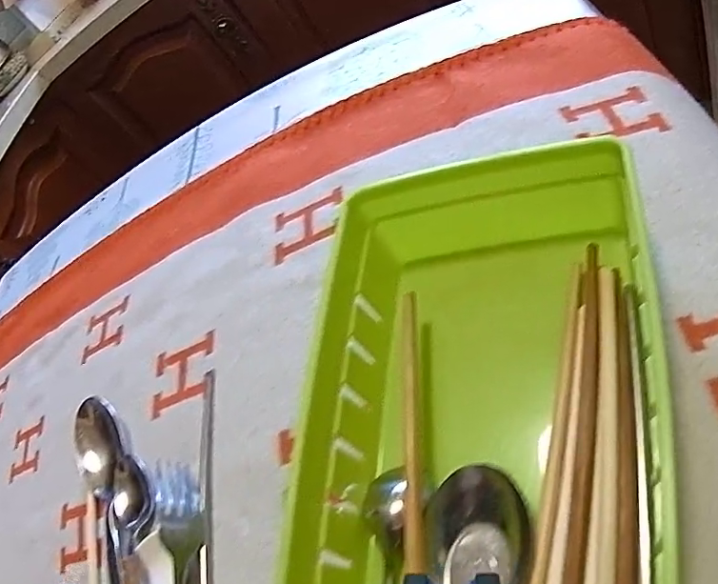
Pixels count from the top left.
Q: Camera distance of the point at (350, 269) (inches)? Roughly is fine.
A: approx. 9 inches
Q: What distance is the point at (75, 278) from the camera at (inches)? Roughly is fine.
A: approx. 19 inches
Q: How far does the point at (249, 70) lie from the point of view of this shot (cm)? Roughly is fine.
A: approx. 98 centimeters
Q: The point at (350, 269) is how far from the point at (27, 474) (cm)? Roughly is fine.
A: approx. 30 centimeters
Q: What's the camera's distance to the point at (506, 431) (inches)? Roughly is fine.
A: approx. 8 inches
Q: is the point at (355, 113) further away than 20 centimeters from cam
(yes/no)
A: yes
